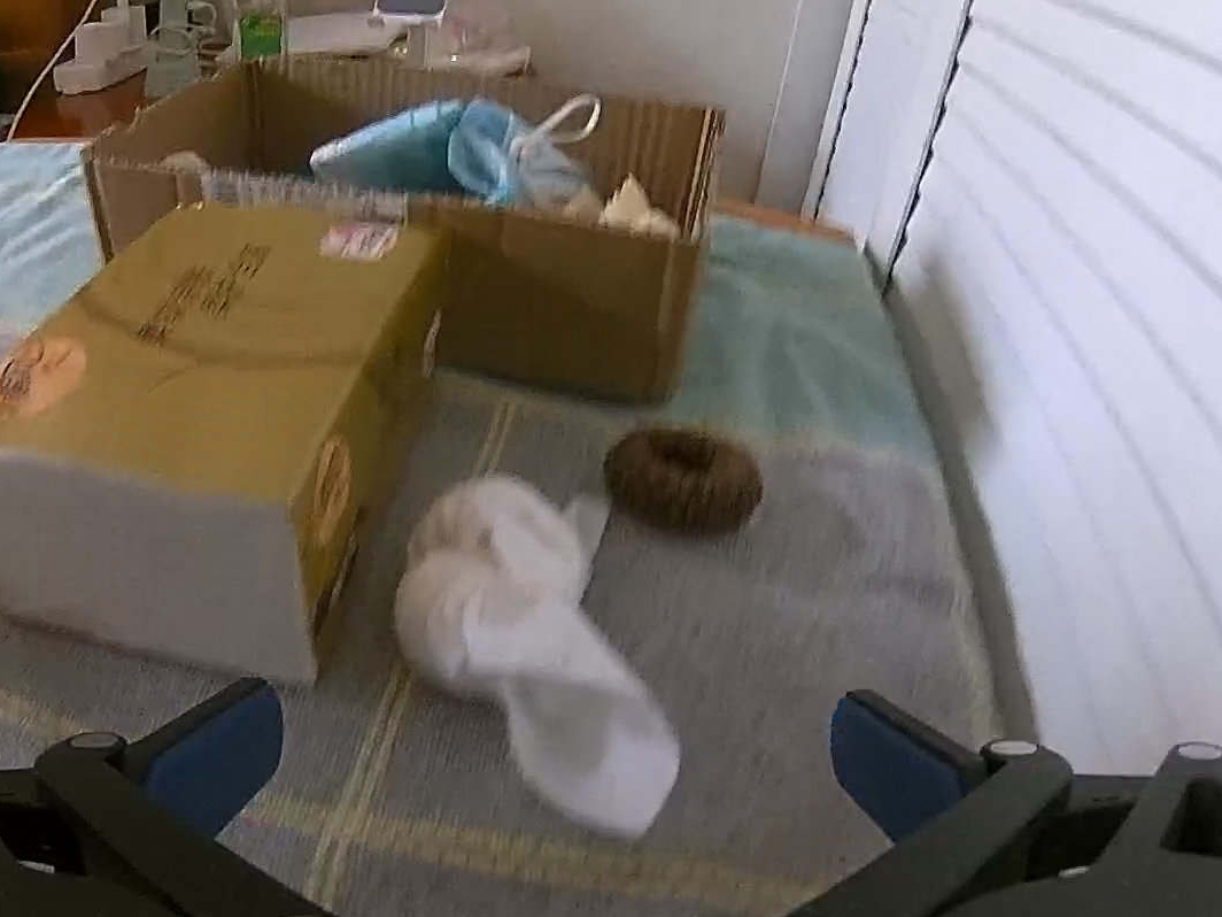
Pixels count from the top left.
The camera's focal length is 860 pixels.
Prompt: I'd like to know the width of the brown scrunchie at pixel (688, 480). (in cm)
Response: 4.3 cm

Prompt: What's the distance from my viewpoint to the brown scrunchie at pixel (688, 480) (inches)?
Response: 8.7 in

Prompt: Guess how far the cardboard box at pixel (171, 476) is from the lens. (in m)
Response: 0.153 m

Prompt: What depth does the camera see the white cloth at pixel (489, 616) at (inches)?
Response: 6.7 in

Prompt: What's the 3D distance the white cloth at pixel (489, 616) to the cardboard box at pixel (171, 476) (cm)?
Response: 6.9 cm

